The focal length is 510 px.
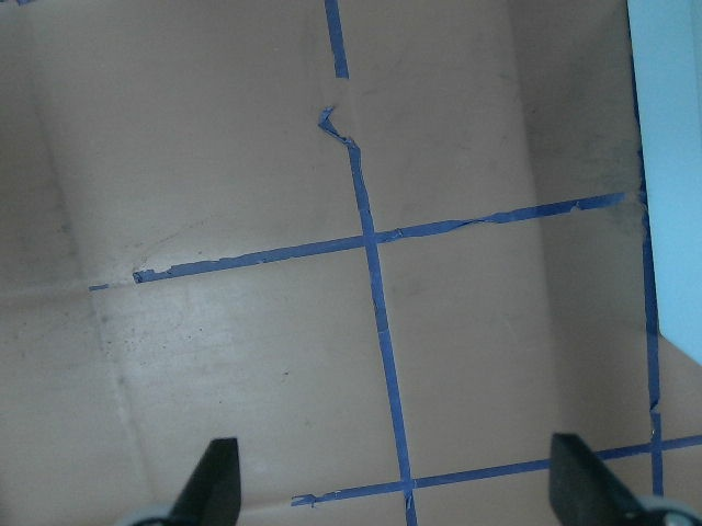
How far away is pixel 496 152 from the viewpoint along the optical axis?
426mm

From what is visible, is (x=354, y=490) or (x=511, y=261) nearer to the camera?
(x=511, y=261)

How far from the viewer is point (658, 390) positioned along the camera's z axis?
46.7 cm

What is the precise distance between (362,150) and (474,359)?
213 mm

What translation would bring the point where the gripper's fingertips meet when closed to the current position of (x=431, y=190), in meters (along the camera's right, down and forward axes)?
(0.052, -0.119, 0.273)

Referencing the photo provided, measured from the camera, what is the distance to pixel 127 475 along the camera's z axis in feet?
1.590

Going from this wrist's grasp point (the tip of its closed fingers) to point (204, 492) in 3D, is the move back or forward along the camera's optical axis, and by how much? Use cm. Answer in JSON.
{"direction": "back", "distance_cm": 4.4}

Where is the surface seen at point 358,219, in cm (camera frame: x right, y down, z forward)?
(0.0, -3.5, 43.7)

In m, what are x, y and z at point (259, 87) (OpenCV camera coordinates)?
(-0.081, -0.142, 0.416)

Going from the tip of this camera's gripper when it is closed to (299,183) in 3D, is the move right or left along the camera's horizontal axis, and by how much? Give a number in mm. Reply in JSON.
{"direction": "left", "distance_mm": 60}

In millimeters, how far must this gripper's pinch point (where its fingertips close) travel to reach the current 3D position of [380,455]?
345

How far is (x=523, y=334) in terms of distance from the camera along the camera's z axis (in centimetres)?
45.7

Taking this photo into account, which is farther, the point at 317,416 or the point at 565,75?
the point at 317,416

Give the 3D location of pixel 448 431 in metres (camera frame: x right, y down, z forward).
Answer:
(0.085, 0.161, 0.476)

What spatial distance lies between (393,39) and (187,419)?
0.382 meters

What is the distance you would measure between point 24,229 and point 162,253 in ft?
0.396

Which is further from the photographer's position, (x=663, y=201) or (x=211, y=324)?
(x=211, y=324)

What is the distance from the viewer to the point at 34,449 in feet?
1.573

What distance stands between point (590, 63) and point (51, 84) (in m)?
0.442

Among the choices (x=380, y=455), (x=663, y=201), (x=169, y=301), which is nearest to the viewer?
(x=663, y=201)

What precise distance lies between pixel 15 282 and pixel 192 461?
0.229 m

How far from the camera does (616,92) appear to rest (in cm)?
41.7

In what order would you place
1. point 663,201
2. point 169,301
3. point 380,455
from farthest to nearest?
point 380,455 > point 169,301 > point 663,201

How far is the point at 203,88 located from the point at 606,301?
39.3 cm

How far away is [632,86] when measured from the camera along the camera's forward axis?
0.416m

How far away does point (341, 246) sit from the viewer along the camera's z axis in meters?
0.442

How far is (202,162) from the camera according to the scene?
0.428 m
